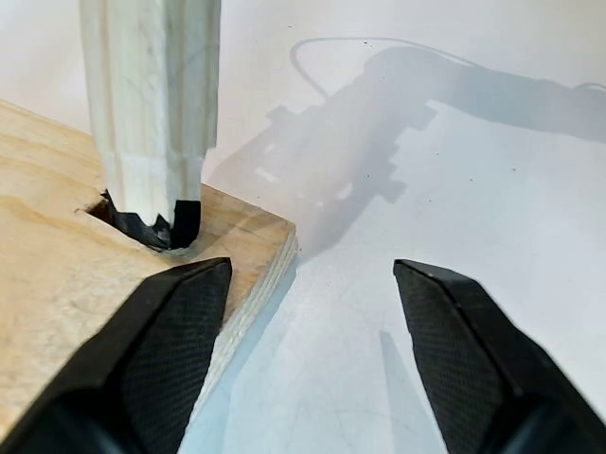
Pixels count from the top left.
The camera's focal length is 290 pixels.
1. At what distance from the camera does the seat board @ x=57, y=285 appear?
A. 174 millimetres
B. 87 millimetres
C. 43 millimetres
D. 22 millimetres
B
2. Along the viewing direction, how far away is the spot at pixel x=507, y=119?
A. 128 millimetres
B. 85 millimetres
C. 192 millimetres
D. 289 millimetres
C
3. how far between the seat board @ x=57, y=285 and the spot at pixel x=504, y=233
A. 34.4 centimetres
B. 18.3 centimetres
B
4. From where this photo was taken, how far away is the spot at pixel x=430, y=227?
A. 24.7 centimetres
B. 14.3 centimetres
B
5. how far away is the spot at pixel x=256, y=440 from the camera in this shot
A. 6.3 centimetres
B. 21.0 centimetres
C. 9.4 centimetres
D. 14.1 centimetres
C
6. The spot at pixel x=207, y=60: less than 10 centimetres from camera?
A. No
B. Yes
B
